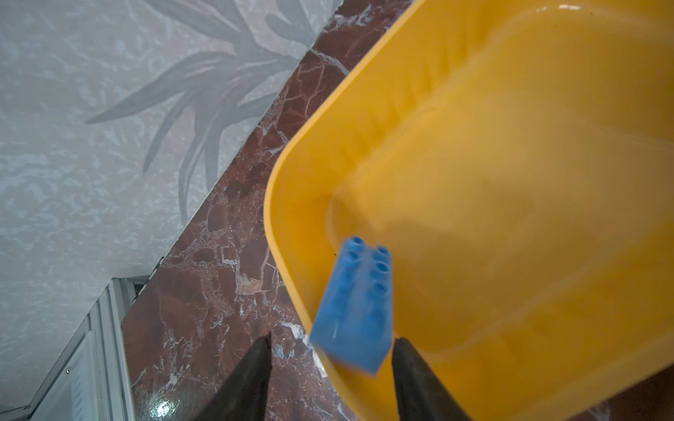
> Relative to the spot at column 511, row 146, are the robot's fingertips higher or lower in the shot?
Lower.
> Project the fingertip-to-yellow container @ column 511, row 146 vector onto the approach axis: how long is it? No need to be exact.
9cm.
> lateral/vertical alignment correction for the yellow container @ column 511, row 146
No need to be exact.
Right: 12cm / up: 6cm.
